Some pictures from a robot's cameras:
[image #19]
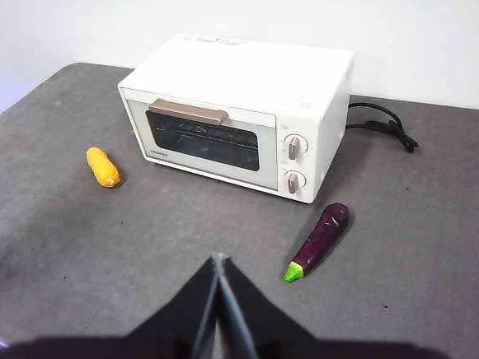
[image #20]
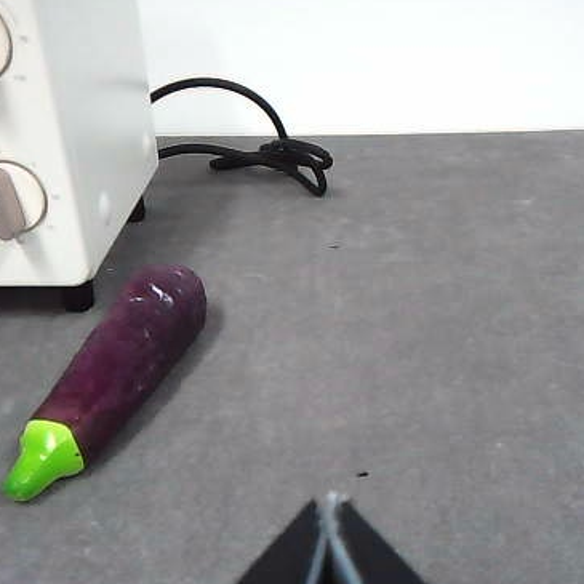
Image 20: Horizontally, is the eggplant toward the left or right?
Left.
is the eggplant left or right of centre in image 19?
Right.
